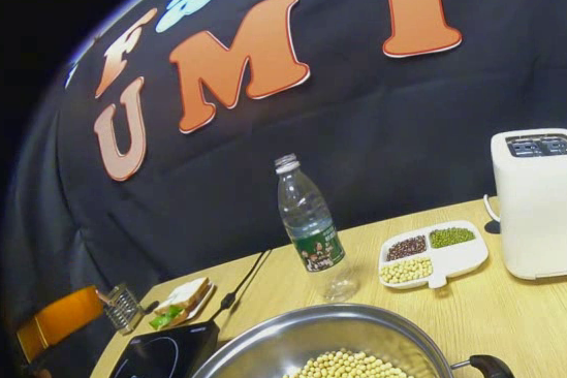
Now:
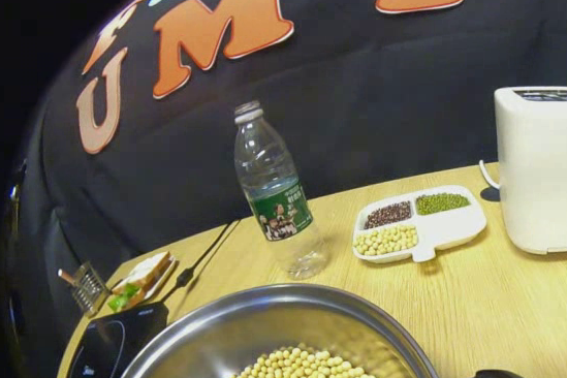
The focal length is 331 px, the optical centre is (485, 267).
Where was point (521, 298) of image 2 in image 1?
[514, 315]
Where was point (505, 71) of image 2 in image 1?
[503, 110]
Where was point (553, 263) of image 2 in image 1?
[541, 286]
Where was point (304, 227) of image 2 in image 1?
[338, 261]
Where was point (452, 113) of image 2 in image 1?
[458, 150]
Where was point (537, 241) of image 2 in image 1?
[528, 269]
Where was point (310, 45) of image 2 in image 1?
[326, 87]
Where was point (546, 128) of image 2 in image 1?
[533, 175]
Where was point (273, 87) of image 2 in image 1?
[296, 127]
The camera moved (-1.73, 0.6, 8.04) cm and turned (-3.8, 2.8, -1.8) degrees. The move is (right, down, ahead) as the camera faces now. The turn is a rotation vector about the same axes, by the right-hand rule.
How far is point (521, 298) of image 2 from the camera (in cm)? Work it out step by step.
Same point in image 1: (514, 315)
Lens distortion: too large to triangulate
Depth by eye: about 28.2 cm
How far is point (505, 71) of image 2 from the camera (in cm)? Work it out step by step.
Same point in image 1: (503, 110)
Lens distortion: too large to triangulate
Depth by eye: about 56.7 cm
